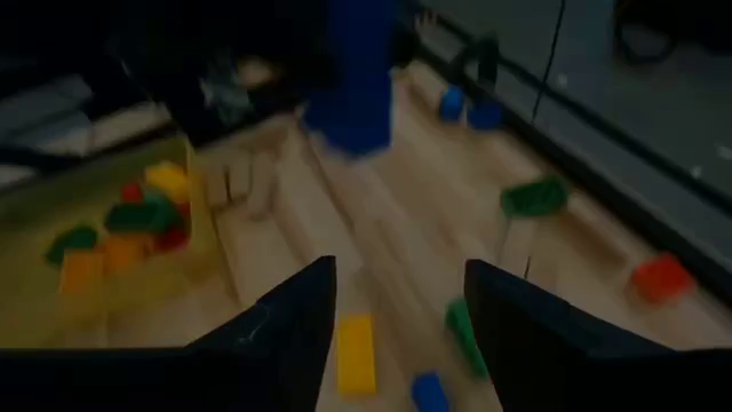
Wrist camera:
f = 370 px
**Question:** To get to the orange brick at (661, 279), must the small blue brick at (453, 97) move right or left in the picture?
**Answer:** right

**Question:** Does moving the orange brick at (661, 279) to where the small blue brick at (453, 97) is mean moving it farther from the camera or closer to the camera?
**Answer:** farther

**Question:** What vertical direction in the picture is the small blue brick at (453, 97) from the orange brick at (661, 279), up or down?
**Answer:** up

